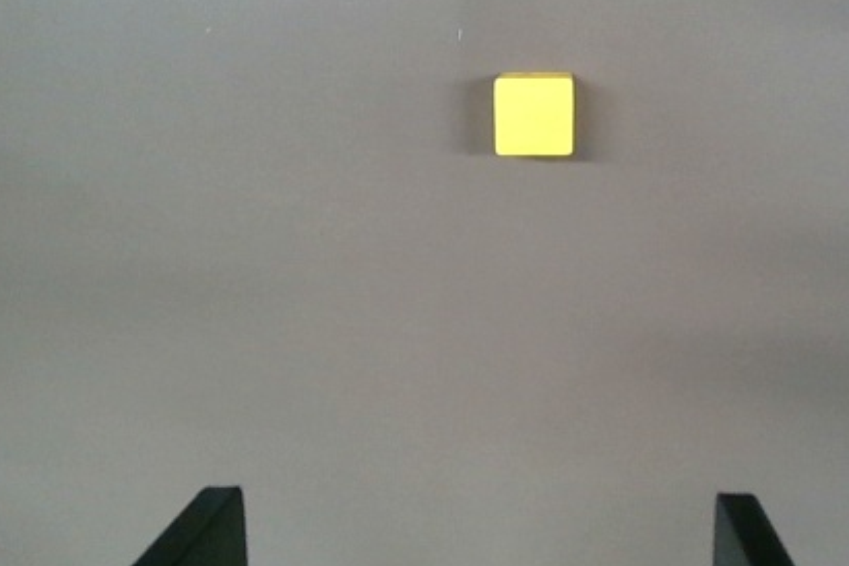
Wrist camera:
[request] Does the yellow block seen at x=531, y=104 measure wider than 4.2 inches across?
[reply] Nope.
